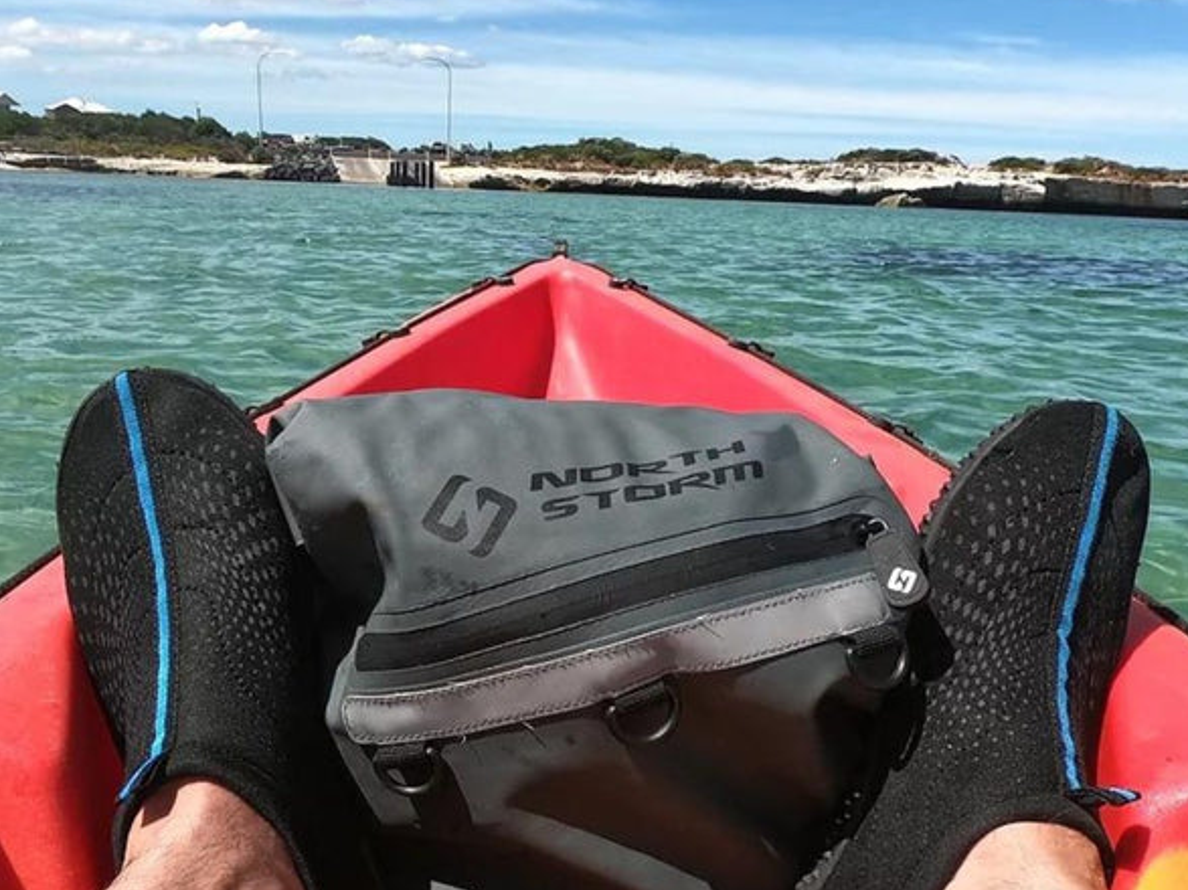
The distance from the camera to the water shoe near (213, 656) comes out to five hundred thirty-one millimetres.
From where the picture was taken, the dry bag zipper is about four hundred ninety-four millimetres away.
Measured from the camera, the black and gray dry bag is four hundred eighty-five millimetres away.
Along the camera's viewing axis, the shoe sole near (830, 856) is five hundred twenty-eight millimetres out.
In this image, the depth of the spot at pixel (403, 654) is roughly five hundred two millimetres.
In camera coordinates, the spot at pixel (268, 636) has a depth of five hundred forty-seven millimetres.
